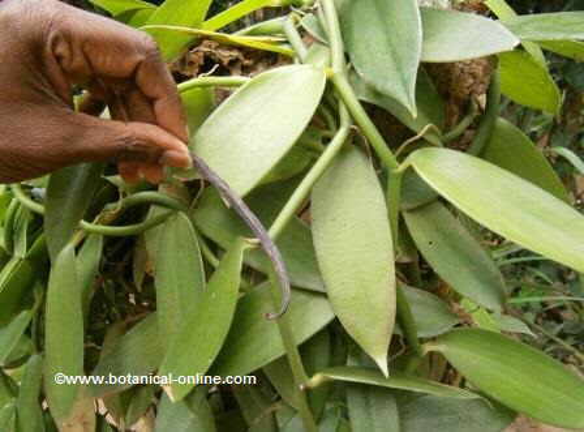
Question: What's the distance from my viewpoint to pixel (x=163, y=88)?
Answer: 24.6 inches

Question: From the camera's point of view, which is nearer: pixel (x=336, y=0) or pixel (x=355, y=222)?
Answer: pixel (x=355, y=222)

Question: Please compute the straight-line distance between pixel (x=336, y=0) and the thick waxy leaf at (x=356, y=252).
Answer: 7.6 inches

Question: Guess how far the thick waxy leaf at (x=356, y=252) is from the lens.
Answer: 22.3 inches

